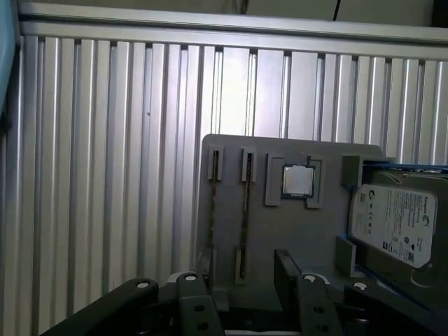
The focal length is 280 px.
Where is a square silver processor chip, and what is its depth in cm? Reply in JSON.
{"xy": [297, 176], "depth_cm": 29.9}
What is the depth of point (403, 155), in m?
0.32
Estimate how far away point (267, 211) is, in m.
0.31
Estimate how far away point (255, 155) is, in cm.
28.6
